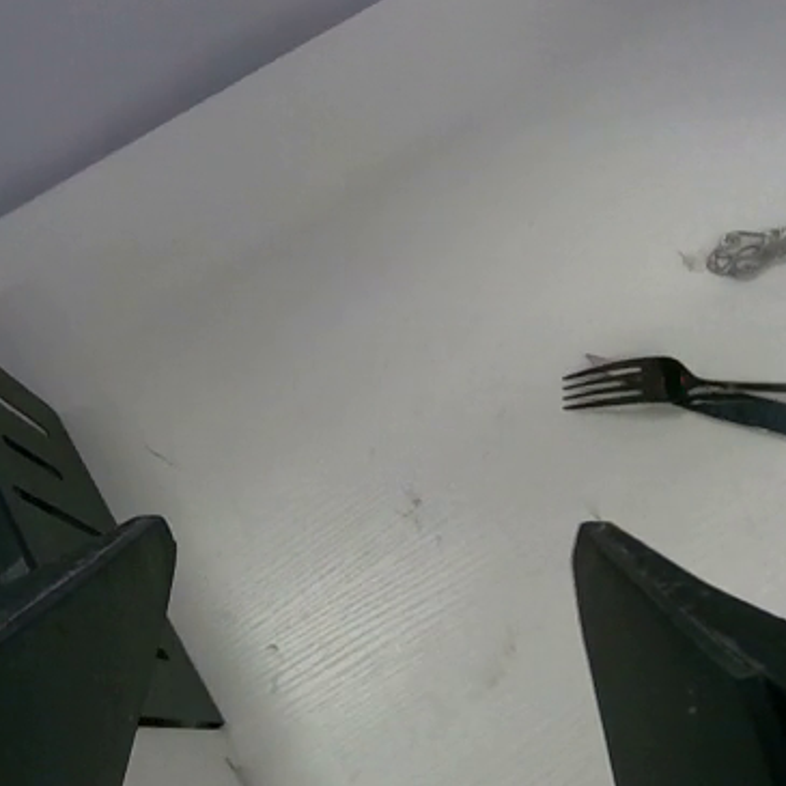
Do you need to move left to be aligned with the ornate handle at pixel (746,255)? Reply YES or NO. NO
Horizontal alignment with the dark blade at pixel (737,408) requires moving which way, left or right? Hmm, right.
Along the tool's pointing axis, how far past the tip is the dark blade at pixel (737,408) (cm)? It's 18.8 cm.
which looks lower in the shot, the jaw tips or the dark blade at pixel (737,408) The jaw tips are lower in the shot.
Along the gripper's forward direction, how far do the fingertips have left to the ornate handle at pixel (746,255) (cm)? 26.9 cm.
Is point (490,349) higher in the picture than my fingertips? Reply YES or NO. YES.
